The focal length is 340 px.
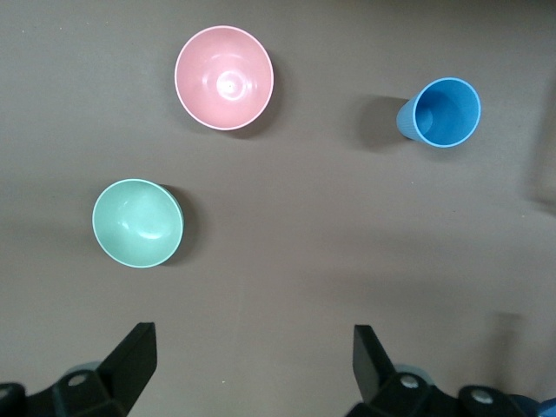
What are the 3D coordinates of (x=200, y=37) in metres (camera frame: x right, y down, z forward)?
(-0.108, -0.232, 0.451)

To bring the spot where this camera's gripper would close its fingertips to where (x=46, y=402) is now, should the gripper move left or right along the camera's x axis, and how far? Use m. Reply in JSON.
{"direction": "left", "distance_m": 0.059}

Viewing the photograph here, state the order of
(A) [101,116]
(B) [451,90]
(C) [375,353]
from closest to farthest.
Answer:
(C) [375,353]
(B) [451,90]
(A) [101,116]

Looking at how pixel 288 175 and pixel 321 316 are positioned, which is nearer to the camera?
pixel 288 175

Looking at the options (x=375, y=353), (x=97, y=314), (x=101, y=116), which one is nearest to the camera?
(x=375, y=353)

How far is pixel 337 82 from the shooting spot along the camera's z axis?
0.504m

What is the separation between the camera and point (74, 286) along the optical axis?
573 mm

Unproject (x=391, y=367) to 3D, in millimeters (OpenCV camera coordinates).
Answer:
(39, 55, 116)

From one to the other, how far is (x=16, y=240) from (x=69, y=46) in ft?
1.078

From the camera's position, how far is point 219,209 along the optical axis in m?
0.544

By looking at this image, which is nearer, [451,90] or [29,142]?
[451,90]

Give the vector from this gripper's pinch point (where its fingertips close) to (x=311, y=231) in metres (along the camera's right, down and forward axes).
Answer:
(0.061, -0.025, 0.382)

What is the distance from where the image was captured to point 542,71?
49.5 cm

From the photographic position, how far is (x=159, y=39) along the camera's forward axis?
19.65 inches

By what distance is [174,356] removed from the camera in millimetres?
592

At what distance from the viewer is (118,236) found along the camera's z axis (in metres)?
0.527

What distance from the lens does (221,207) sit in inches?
21.37

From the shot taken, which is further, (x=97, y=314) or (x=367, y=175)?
(x=97, y=314)

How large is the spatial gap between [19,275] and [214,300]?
338mm

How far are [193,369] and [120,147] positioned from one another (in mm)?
402

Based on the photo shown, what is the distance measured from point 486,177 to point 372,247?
0.684 feet

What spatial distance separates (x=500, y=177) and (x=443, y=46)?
0.220 metres

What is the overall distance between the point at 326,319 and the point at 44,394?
0.509m

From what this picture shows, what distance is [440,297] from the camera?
1.839ft

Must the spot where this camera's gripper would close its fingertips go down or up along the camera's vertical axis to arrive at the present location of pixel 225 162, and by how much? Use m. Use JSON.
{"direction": "up", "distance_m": 0.134}

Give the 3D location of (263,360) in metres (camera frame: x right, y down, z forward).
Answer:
(-0.029, 0.266, 0.589)

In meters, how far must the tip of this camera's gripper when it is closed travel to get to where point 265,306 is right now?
0.420
